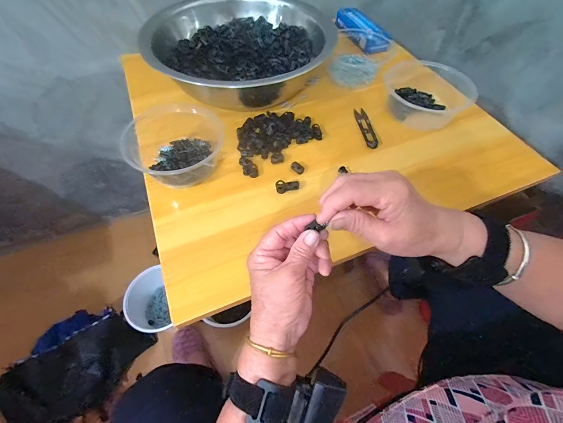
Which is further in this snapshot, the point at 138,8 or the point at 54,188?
the point at 54,188

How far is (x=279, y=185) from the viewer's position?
39.6 cm

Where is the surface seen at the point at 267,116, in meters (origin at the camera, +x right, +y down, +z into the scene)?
(-0.024, -0.165, 0.488)

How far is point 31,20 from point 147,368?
2.607 feet

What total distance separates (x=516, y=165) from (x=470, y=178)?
0.066m

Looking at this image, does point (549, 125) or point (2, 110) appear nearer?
point (2, 110)

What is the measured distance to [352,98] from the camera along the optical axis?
531mm

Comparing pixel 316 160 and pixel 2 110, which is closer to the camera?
pixel 316 160

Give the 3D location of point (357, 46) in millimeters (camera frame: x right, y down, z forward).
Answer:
(168, -365, 618)

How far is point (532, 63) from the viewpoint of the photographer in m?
0.659

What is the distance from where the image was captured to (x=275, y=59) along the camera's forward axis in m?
0.548

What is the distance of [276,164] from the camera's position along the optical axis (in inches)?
17.01

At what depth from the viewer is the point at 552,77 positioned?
0.640 meters

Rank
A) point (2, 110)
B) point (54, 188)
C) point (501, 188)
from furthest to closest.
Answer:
point (54, 188), point (2, 110), point (501, 188)

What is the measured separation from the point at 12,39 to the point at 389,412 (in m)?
0.836

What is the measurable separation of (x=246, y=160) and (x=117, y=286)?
2.641 ft

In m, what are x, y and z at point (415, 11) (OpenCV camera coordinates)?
(0.389, -0.578, 0.811)

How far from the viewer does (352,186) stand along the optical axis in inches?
9.06

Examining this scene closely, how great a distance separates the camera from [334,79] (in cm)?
54.8

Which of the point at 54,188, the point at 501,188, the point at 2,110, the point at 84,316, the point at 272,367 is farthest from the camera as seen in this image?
the point at 54,188

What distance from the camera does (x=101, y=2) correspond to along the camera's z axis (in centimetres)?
51.7

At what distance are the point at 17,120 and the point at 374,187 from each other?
0.795 m

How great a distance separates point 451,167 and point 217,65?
0.474m
